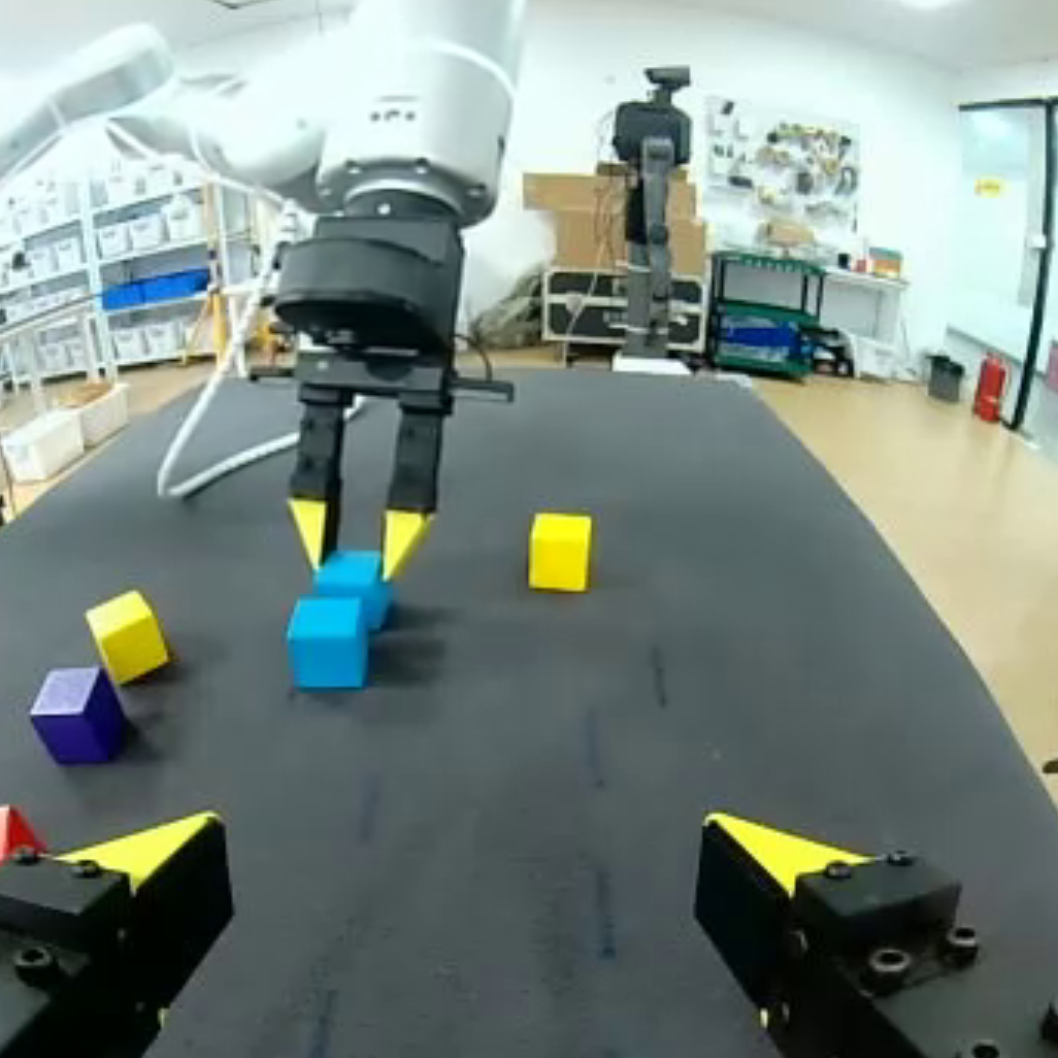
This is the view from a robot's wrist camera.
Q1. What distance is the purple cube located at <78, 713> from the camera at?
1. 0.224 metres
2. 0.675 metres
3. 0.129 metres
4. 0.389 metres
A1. 1

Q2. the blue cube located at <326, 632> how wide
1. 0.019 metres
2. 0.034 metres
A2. 2

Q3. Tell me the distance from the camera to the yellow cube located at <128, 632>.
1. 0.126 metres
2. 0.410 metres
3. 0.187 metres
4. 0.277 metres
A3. 4

